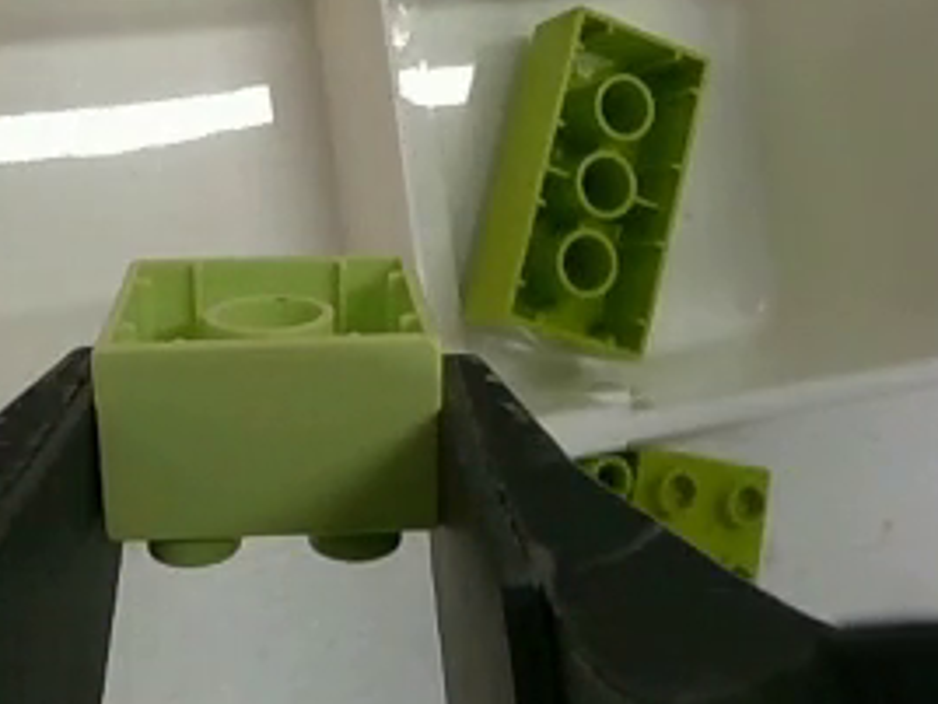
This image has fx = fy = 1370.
If the picture were flipped upside down, would the green lego at [708, 502] be above the lime-green lego at [593, 162]? Yes
Suppose the image is rotated 180 degrees. Which of the green lego at [708, 502] or the lime-green lego at [593, 162] would end up nearer the top edge? The green lego
